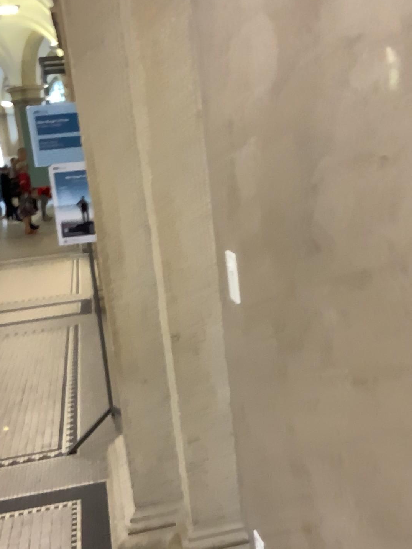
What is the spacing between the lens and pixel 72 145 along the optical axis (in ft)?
10.3

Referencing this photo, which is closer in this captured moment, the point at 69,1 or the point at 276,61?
the point at 276,61

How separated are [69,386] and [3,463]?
0.97 meters

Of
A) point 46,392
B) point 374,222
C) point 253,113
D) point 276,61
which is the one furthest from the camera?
point 46,392

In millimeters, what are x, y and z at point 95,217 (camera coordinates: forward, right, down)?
(1978, -356, -185)

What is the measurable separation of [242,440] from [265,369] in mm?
482

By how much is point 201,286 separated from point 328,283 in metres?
0.90

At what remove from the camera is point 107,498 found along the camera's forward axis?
266cm

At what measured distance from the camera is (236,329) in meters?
1.80

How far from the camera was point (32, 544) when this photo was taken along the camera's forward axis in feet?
8.24

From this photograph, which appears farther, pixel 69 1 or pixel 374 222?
pixel 69 1

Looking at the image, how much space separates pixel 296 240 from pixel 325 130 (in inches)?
10.4

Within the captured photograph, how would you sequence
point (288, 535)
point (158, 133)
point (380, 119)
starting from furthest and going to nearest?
point (158, 133) → point (288, 535) → point (380, 119)

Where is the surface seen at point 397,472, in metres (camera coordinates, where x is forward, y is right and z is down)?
(0.90, 0.28, 0.29)

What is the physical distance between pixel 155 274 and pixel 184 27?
75 cm

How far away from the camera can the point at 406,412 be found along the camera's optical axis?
0.85 metres

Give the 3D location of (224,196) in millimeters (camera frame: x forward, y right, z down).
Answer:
(1709, 52, -214)

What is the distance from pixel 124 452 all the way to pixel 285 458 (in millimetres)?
899

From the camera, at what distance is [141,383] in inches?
83.9

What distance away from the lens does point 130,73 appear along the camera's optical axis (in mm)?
1886

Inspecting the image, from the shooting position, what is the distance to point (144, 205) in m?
2.04

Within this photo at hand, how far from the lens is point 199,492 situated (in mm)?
2073

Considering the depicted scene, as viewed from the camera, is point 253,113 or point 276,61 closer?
point 276,61
